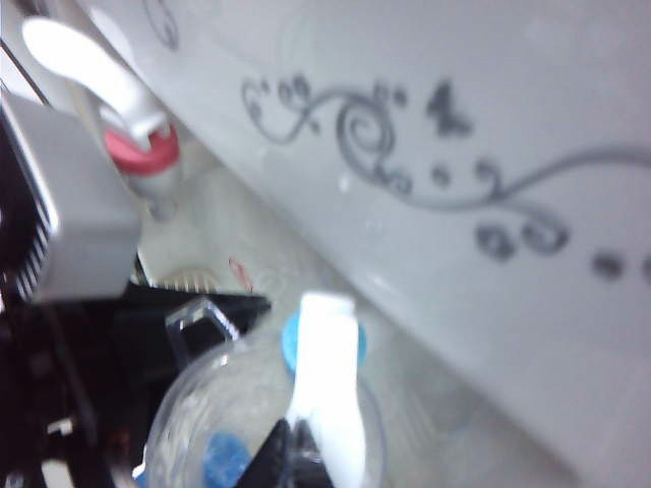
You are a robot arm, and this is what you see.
Is it more than 0.05 metres from the camera to the spot at pixel 350,185?
Yes

Between the red-collared tap @ 148,153 and the spot at pixel 48,420, which is at greater depth?
The red-collared tap @ 148,153

farther from camera: the spot at pixel 28,416 or the spot at pixel 380,219?
The spot at pixel 28,416

